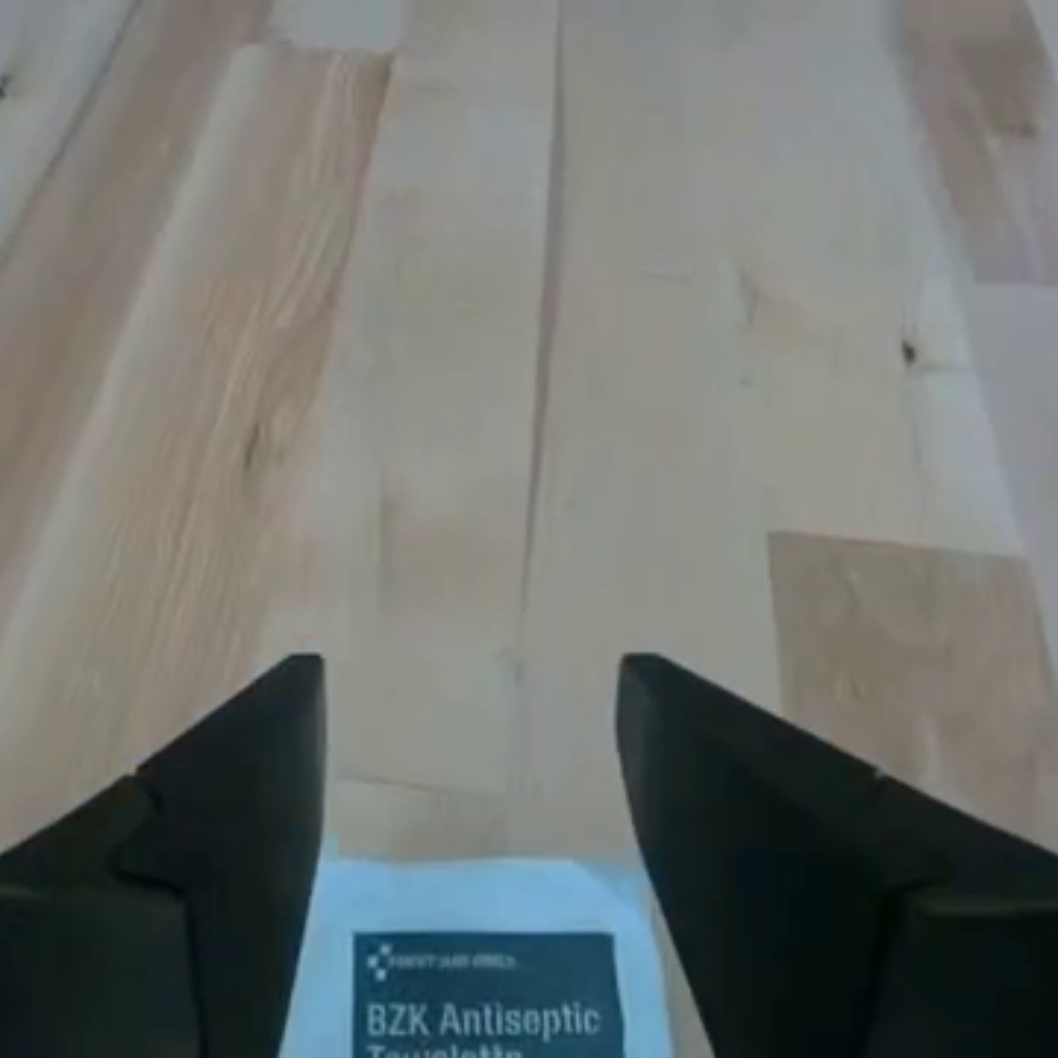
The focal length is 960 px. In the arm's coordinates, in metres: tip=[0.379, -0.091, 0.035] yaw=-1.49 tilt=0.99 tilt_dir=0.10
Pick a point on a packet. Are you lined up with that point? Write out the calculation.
Packet: pixel (480, 988)
Spot straight below the gripper: (468, 833)
Gap right in the picture ~ 0.001 m
Gap up in the picture ~ -0.022 m
Picture right, in the arm's axes = (cos(yaw), sin(yaw)) = (cos(-1.49), sin(-1.49)) = (0.081, -0.997)
Picture up, in the arm's axes = (-sin(yaw), cos(yaw)) = (0.997, 0.081)
Move = gap right * picture right + gap up * picture up = 0.001 * (0.081, -0.997) + (-0.022) * (0.997, 0.081) = (-0.022, -0.003) m
Goal = tip + move = (0.379, -0.091) + (-0.022, -0.003) = (0.357, -0.094) m
Length of the move = sqrt((-0.022)**2 + (-0.003)**2) = 0.022 m
Lined up (within 0.02 m)? 0.022 >= 0.02, so no
